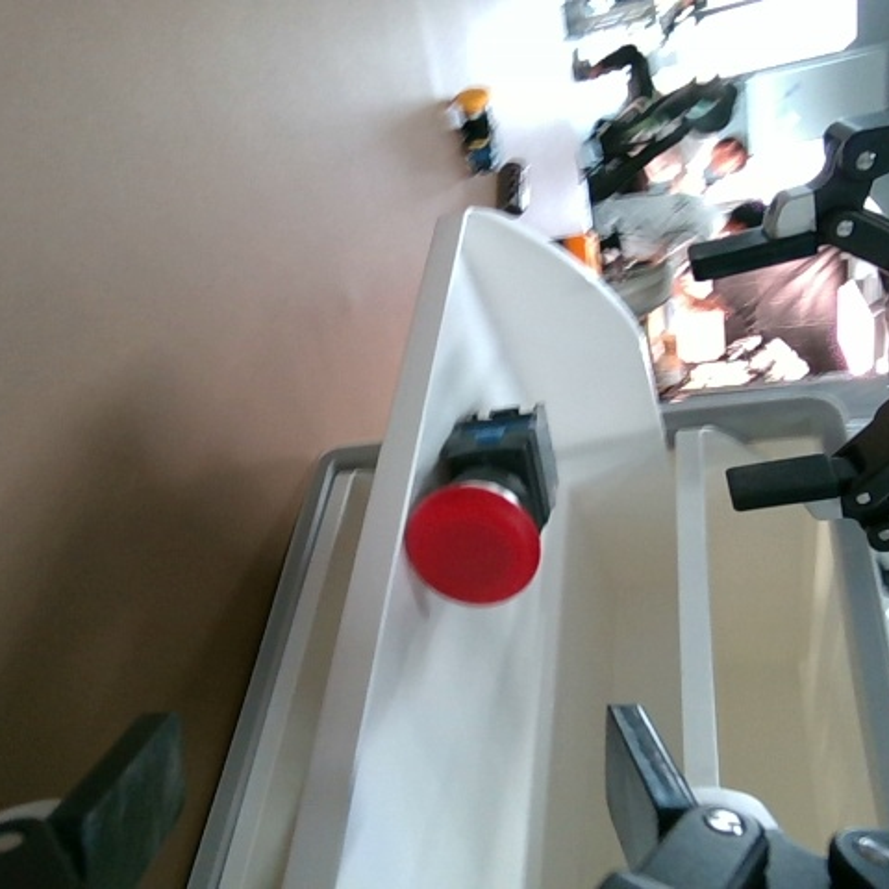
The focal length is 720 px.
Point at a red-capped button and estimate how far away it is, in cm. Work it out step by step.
Location: (471, 541)
Edges: (418, 572), (529, 516)
Span in pixels = √((529 - 418)² + (572 - 516)²) = 124 px
True span ≈ 3.6 cm
Depth = focal length · true span / span in pixels = 720 · 3.6 / 124 = 20.9 cm
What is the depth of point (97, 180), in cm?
29.6
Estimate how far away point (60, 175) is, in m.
0.278
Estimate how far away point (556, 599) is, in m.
0.349
